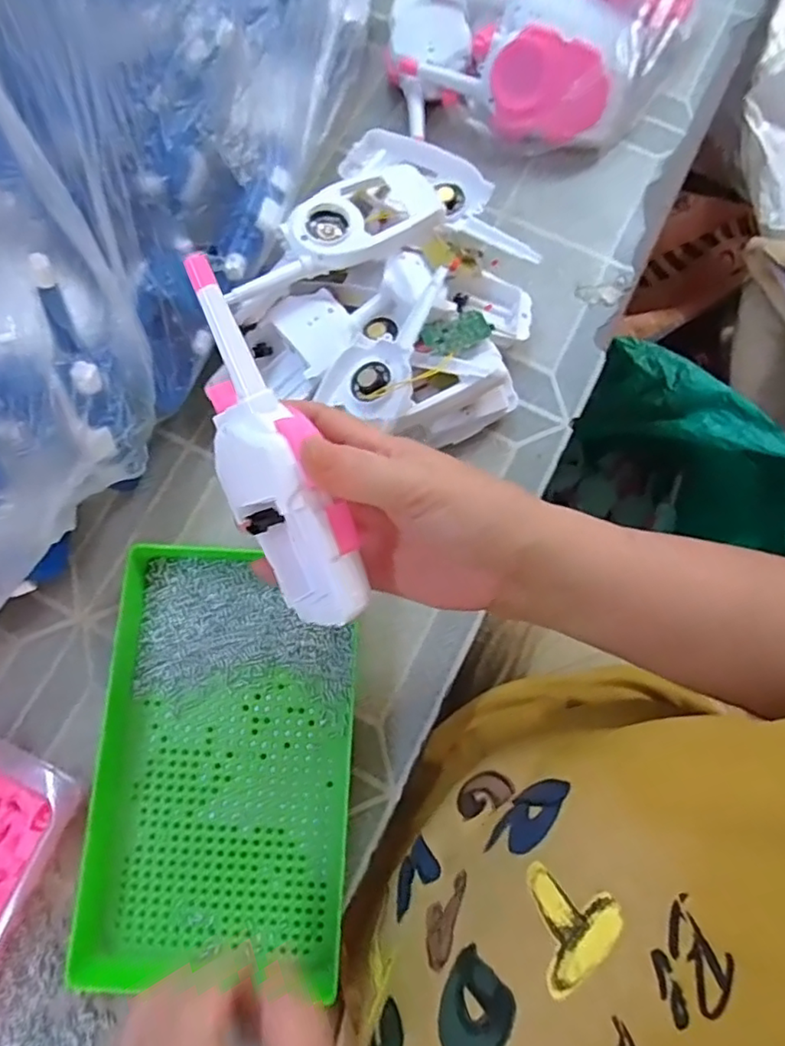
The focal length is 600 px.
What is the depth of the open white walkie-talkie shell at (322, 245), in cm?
40.1
